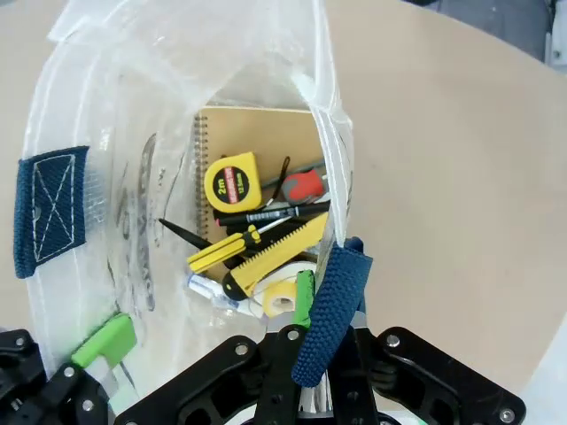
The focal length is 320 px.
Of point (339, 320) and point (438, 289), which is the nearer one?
point (339, 320)

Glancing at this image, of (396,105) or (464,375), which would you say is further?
(396,105)

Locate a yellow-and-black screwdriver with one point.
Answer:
(217, 253)

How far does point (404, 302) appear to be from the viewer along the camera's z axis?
1.253 feet

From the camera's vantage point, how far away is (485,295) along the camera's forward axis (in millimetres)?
368

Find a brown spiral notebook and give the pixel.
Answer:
(257, 133)

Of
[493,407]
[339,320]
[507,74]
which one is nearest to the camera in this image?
[493,407]

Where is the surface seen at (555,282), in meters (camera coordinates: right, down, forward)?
(0.416, 0.091, 0.353)

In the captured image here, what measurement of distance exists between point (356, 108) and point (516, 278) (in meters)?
0.318

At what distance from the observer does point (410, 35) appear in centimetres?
31.5

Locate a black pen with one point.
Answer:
(266, 215)

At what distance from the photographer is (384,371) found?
0.297 ft

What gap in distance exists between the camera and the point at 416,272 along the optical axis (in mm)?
373

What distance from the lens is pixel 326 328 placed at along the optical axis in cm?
9.1

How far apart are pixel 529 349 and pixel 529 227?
0.209 metres

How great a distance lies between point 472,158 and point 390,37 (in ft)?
0.571

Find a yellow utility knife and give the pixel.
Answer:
[276,247]

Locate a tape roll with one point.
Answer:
(282, 304)

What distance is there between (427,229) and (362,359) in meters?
0.314

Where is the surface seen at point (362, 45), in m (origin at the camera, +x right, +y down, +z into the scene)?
(0.097, -0.204, 0.327)

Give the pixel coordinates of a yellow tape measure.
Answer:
(231, 182)

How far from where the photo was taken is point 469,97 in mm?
321

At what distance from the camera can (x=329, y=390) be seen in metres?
0.083
